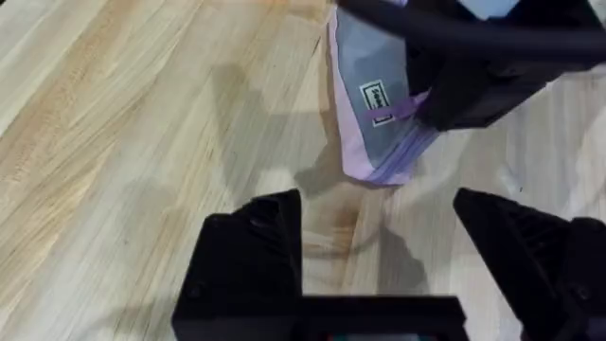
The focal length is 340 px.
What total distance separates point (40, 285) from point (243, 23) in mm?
311

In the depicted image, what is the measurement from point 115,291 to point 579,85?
542 mm

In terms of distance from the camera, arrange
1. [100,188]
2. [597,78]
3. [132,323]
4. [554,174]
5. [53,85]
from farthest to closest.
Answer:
[597,78] > [554,174] > [53,85] > [100,188] > [132,323]

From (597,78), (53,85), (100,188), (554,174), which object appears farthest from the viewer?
(597,78)

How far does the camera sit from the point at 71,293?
25.8 centimetres

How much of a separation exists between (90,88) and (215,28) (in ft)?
0.459

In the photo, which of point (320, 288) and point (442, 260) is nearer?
point (320, 288)

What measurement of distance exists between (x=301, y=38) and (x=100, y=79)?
8.28 inches

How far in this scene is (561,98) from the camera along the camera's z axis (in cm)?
40.6

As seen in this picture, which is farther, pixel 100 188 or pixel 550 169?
pixel 550 169

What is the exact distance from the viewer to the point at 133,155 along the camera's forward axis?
1.006ft

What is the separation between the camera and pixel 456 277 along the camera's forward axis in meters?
0.304

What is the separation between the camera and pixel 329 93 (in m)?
0.363

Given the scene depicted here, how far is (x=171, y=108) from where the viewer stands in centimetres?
33.1

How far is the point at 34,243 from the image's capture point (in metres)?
0.267

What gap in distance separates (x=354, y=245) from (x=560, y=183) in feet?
0.775

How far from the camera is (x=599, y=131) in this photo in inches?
15.54

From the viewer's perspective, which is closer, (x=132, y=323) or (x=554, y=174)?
(x=132, y=323)

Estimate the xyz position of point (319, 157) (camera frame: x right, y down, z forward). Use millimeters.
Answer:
(19, -16, 332)

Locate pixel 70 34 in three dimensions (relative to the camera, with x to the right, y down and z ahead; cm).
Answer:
(-23.1, -14.0, 34.7)

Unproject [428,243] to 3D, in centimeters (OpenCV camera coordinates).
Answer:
(11.6, 6.3, 31.3)

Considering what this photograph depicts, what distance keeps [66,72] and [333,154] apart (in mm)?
268

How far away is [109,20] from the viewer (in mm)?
360
